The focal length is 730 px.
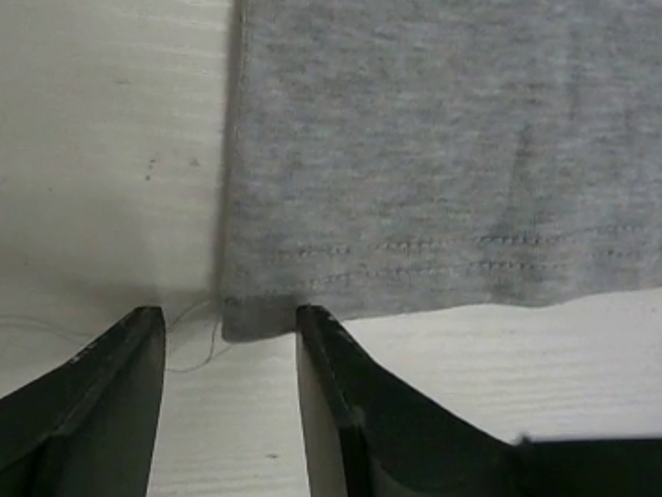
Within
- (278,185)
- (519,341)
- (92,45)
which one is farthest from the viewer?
(519,341)

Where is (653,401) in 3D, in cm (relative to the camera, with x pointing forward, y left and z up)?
(21.7, -9.1, -4.3)

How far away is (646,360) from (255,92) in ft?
0.45

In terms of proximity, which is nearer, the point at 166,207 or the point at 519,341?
the point at 166,207

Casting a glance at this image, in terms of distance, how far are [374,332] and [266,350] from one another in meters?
0.03

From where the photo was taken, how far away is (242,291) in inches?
6.08

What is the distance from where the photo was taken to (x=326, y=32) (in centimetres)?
13.8

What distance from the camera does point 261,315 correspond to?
15.8 centimetres

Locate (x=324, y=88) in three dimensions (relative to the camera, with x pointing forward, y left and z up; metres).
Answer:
(0.142, 0.002, 0.031)

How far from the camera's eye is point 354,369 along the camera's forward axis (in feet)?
0.34

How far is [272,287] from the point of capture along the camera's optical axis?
0.16m

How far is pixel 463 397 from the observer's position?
7.53 inches

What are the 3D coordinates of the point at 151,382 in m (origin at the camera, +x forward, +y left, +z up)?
(0.139, 0.035, -0.026)

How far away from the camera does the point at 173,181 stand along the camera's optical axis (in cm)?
14.0

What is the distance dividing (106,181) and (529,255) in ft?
0.33

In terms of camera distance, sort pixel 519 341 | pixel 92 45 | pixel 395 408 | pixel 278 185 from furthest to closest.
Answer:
pixel 519 341, pixel 278 185, pixel 92 45, pixel 395 408

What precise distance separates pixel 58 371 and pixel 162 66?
2.33 inches

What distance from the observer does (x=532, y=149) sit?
6.51 inches

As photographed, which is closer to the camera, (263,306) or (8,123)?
(8,123)

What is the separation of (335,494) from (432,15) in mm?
94

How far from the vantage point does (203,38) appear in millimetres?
130

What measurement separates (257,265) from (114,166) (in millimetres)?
37
